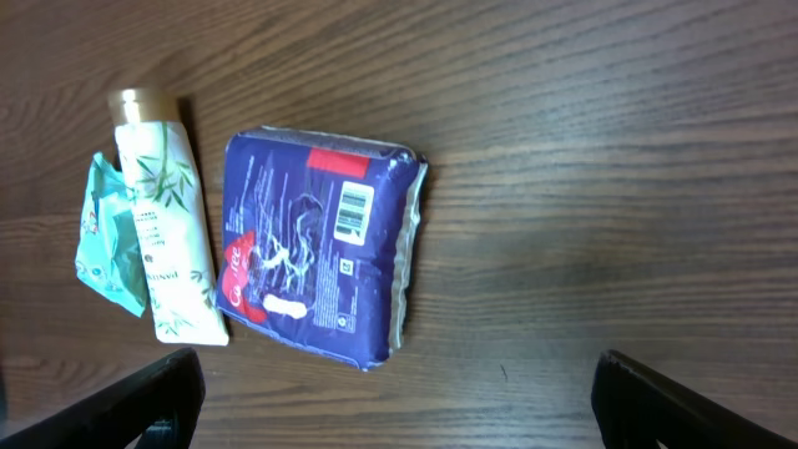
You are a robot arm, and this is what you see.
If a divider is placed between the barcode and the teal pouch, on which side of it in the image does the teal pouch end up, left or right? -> Left.
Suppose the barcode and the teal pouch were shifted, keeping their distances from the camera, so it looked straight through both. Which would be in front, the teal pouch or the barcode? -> The barcode.
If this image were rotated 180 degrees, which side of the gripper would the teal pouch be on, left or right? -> Right.
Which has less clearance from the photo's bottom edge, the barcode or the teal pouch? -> The teal pouch.
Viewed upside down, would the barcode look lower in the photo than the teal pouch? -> Yes.
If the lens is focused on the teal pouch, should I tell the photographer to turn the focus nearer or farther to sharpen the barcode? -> Nearer.
